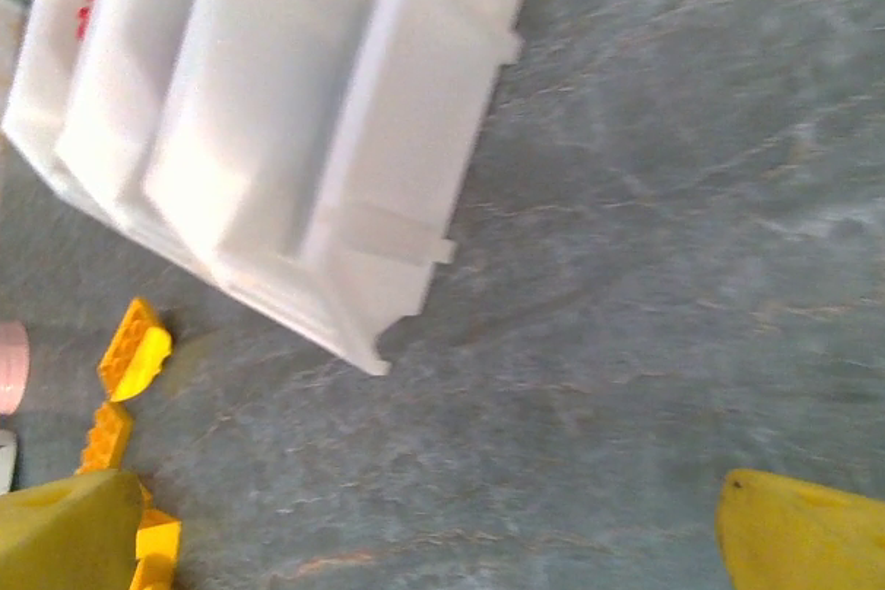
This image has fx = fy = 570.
(1) Okay, so there's the yellow legos at pixel 133,346. Is the tray at pixel 393,186 closer to the camera than that, or farther?
Solution: Closer.
(2) In the picture, would the yellow legos at pixel 133,346 be moved right or left to get to the tray at pixel 393,186?
Solution: Right.
(3) Against the yellow legos at pixel 133,346, is the tray at pixel 393,186 down or up in the picture?
Solution: Up.
